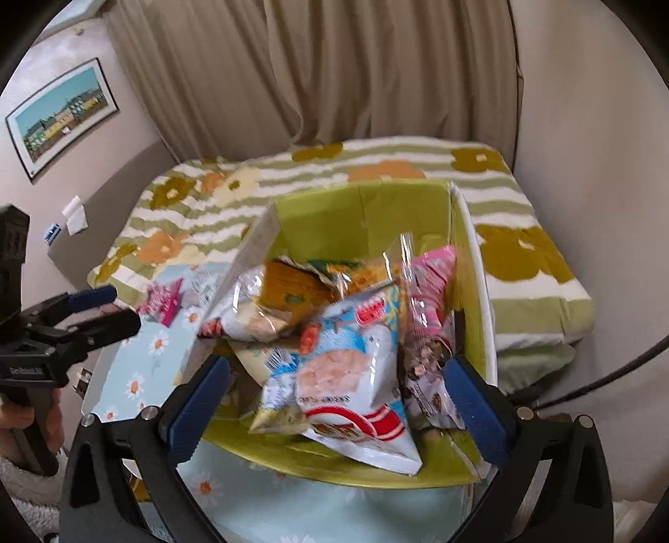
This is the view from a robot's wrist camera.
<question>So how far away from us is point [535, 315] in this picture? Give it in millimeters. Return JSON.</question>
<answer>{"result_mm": 388}</answer>
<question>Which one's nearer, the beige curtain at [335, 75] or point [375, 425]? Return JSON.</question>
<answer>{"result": "point [375, 425]"}</answer>
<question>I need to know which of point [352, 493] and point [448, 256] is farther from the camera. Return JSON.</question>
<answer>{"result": "point [448, 256]"}</answer>
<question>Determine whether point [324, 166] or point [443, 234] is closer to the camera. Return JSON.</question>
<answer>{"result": "point [443, 234]"}</answer>
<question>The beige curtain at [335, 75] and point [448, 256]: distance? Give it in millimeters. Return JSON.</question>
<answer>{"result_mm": 1198}</answer>
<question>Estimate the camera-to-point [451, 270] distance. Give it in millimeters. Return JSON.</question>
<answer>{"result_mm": 264}</answer>
